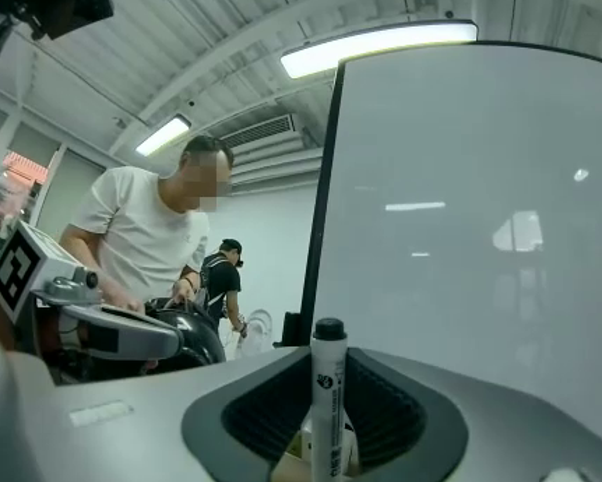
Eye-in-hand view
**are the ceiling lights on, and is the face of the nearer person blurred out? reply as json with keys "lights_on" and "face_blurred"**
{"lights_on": true, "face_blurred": true}

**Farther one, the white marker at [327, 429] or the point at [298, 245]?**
The point at [298, 245]

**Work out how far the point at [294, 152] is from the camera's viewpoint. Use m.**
2.38 metres

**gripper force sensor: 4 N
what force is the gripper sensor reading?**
4 N

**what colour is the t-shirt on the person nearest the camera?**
white

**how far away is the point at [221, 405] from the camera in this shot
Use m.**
0.05 metres

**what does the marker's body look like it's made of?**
plastic

